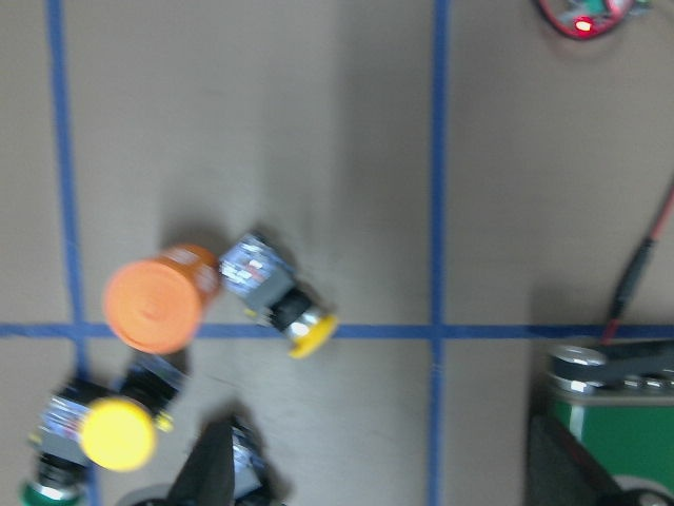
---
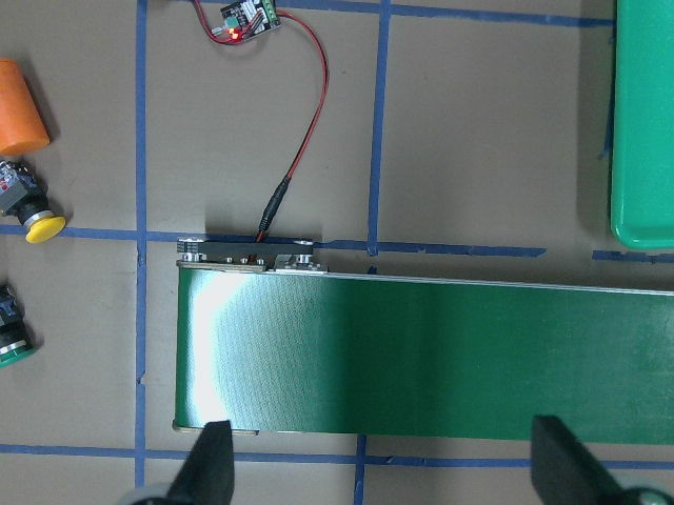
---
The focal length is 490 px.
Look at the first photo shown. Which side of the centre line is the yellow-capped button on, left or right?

Left

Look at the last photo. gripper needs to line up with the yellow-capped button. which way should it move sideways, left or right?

Left

